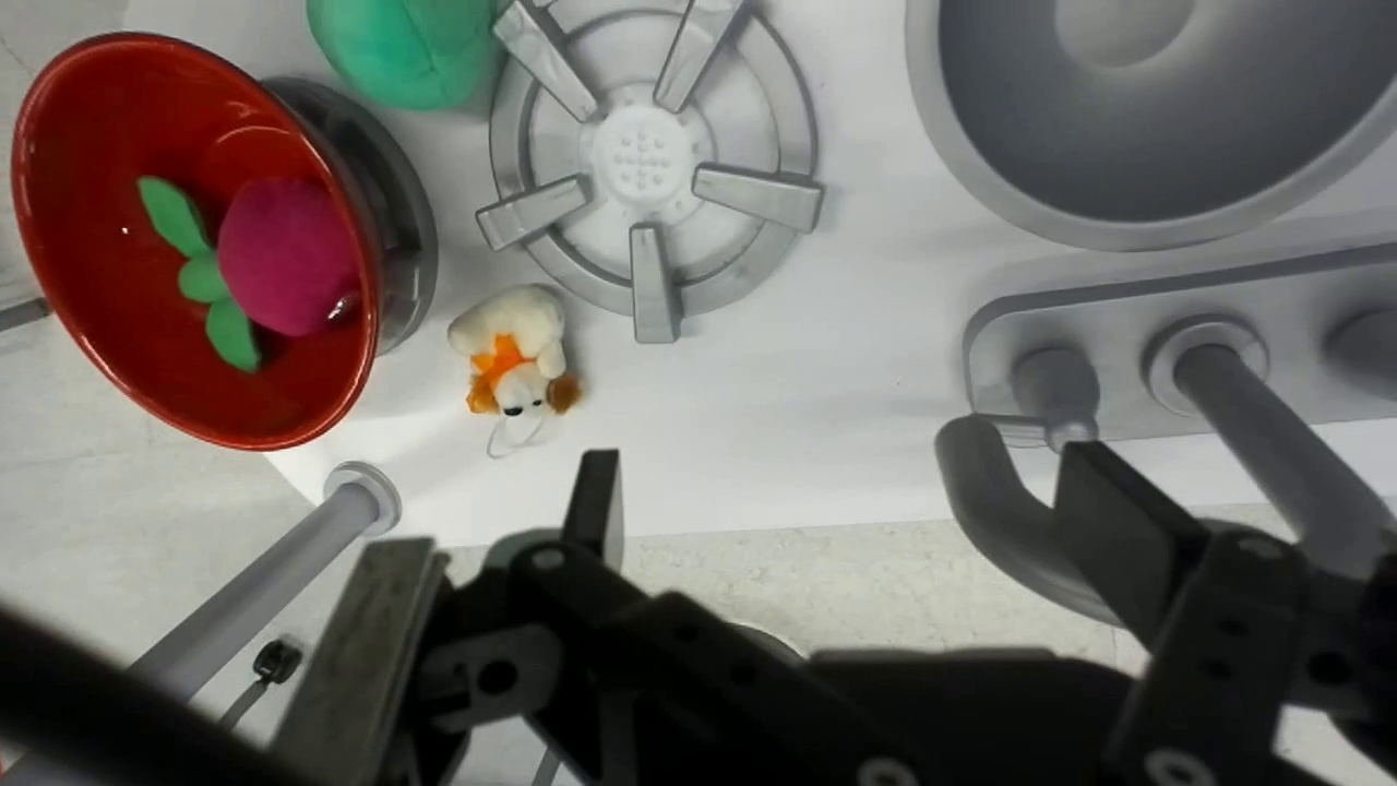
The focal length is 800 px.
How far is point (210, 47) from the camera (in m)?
0.348
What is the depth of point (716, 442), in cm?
36.2
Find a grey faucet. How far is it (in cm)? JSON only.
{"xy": [1254, 425], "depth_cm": 22.9}
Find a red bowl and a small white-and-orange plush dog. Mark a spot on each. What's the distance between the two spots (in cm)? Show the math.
Red bowl: pixel (97, 241), depth ~ 33.9 cm
Small white-and-orange plush dog: pixel (513, 350), depth ~ 33.8 cm
Gap in the image plane ~ 18.1 cm
Depth gap = 33.9 - 33.8 = 0.1 cm
Straight-line distance = sqrt(gap in the image plane**2 + depth gap**2) = sqrt(18.1**2 + 0.1**2) = 18.1 cm
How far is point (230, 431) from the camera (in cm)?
33.4
